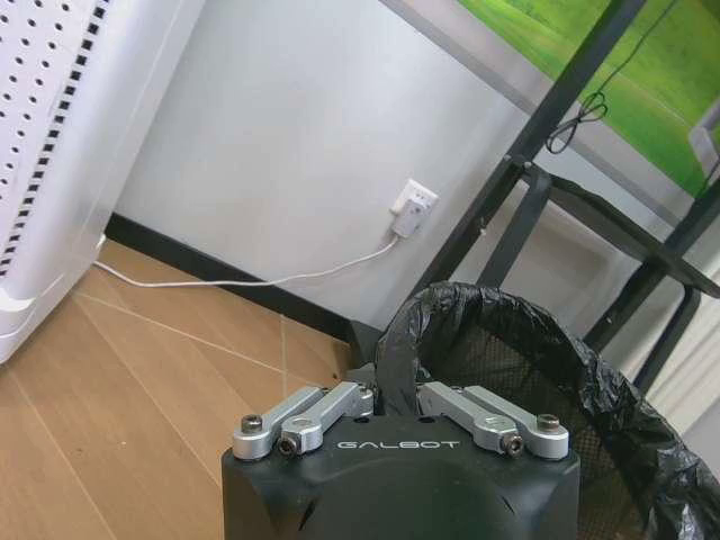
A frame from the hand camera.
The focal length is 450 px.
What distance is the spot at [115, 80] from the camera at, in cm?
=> 40.1 centimeters
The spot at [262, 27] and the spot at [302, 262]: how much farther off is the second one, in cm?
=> 20.8 centimeters
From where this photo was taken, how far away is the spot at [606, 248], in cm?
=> 117.8 centimeters
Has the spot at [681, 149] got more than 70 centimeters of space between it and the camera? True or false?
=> true
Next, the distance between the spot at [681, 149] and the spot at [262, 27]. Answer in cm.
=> 102.6 centimeters
